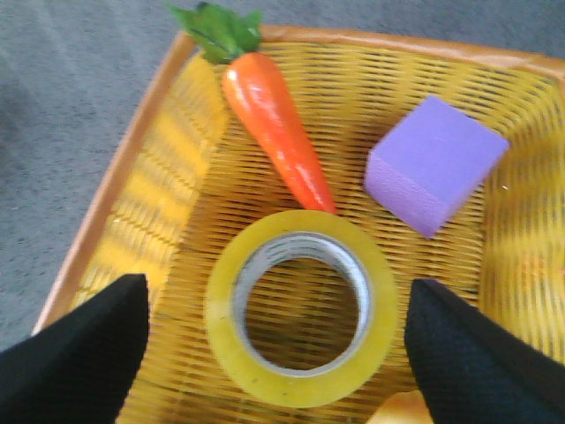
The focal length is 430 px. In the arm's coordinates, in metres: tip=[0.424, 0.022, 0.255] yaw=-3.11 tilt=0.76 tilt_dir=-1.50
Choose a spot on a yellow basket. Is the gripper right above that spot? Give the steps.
Yellow basket: pixel (189, 180)
Going straight down, the gripper lands at: (299, 358)
Offset right in the image ≈ -0.077 m
Offset up in the image ≈ 0.124 m
Image right, in the arm's axes = (cos(yaw), sin(yaw)) = (cos(-3.11), sin(-3.11)) = (-1.000, -0.032)
Image up, in the arm's axes = (-sin(yaw), cos(yaw)) = (0.032, -1.000)
Move = offset right · image right + offset up · image up = -0.077 · (-1.000, -0.032) + 0.124 · (0.032, -1.000) = (0.081, -0.122) m
Goal = tip + move = (0.424, 0.022) + (0.081, -0.122) = (0.505, -0.100) m
Distance to move = √(0.081² + (-0.122)²) = 0.146 m
Lined up (within 0.02 m)? 0.146 ≥ 0.02, so no
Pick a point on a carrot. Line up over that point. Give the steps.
Carrot: pixel (256, 90)
Going straight down, the gripper lands at: (299, 358)
Offset right in the image ≈ -0.025 m
Offset up in the image ≈ 0.174 m
Image right, in the arm's axes = (cos(yaw), sin(yaw)) = (cos(-3.11), sin(-3.11)) = (-1.000, -0.032)
Image up, in the arm's axes = (-sin(yaw), cos(yaw)) = (0.032, -1.000)
Move = offset right · image right + offset up · image up = -0.025 · (-1.000, -0.032) + 0.174 · (0.032, -1.000) = (0.031, -0.173) m
Goal = tip + move = (0.424, 0.022) + (0.031, -0.173) = (0.455, -0.151) m
Distance to move = √(0.031² + (-0.173)²) = 0.176 m
Already lined up (within 0.02 m)? 0.176 ≥ 0.02, so no
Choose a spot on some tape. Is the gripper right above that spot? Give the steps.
Tape: pixel (291, 234)
Going straight down, the gripper lands at: (299, 358)
Offset right in the image ≈ -0.002 m
Offset up in the image ≈ 0.069 m
Image right, in the arm's axes = (cos(yaw), sin(yaw)) = (cos(-3.11), sin(-3.11)) = (-1.000, -0.032)
Image up, in the arm's axes = (-sin(yaw), cos(yaw)) = (0.032, -1.000)
Move = offset right · image right + offset up · image up = -0.002 · (-1.000, -0.032) + 0.069 · (0.032, -1.000) = (0.004, -0.069) m
Goal = tip + move = (0.424, 0.022) + (0.004, -0.069) = (0.428, -0.047) m
Distance to move = √(0.004² + (-0.069)²) = 0.069 m
Lined up (within 0.02 m)? 0.069 ≥ 0.02, so no
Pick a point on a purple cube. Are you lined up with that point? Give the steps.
Purple cube: pixel (426, 167)
Going straight down, the gripper lands at: (299, 358)
Offset right in the image ≈ 0.081 m
Offset up in the image ≈ 0.104 m
Image right, in the arm's axes = (cos(yaw), sin(yaw)) = (cos(-3.11), sin(-3.11)) = (-1.000, -0.032)
Image up, in the arm's axes = (-sin(yaw), cos(yaw)) = (0.032, -1.000)
Move = offset right · image right + offset up · image up = 0.081 · (-1.000, -0.032) + 0.104 · (0.032, -1.000) = (-0.078, -0.107) m
Goal = tip + move = (0.424, 0.022) + (-0.078, -0.107) = (0.346, -0.085) m
Distance to move = √((-0.078)² + (-0.107)²) = 0.132 m
Lined up (within 0.02 m)? 0.132 ≥ 0.02, so no
